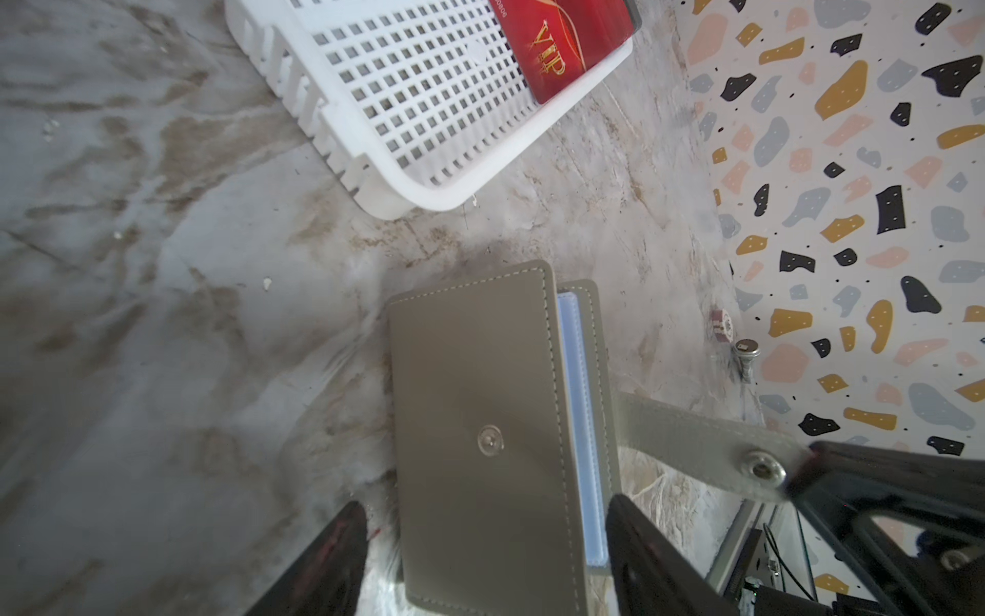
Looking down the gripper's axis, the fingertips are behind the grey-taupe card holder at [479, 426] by 1.9 centimetres.
